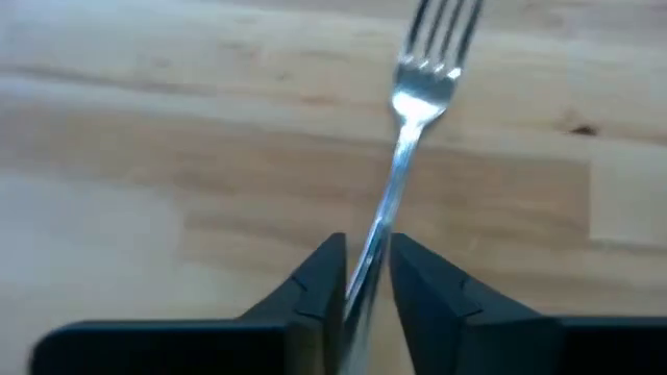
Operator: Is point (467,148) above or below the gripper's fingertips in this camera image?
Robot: Above
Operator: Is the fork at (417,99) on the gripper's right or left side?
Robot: Right
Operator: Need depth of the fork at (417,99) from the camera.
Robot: Around 14 cm
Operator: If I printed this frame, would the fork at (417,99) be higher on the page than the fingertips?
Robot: Yes
